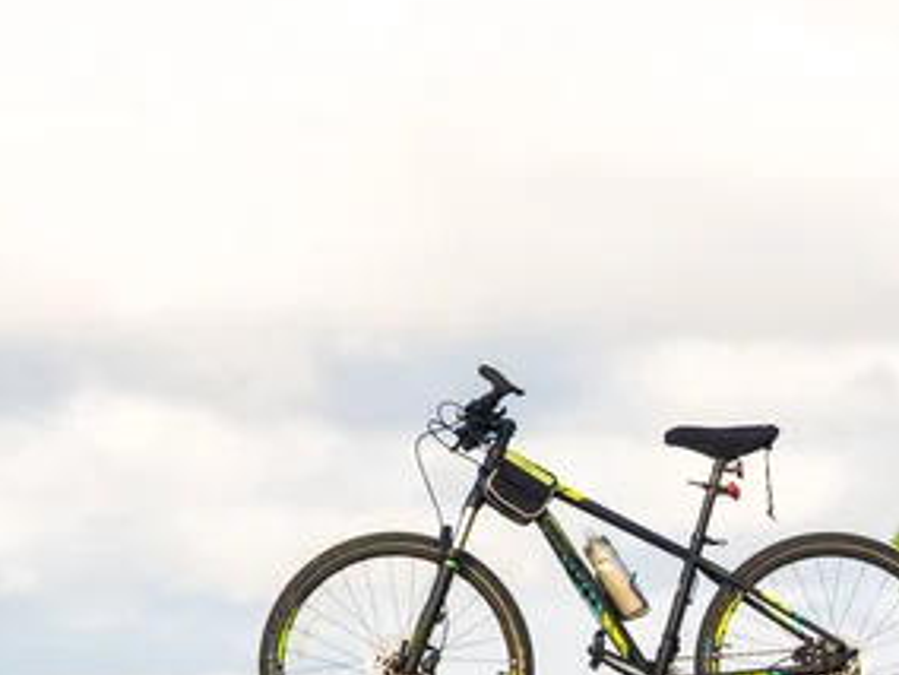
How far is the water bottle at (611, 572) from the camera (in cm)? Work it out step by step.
Edges: (589, 533), (641, 618)
True size ≈ 41.0 cm
Size in pixels = √((641 − 589)² + (618 − 533)²) = 100 px
Focal length ≈ 2290 px
Distance from the camera = focal length × true size / size in pixels = 2290 × 41.0 / 100 = 938.9 cm
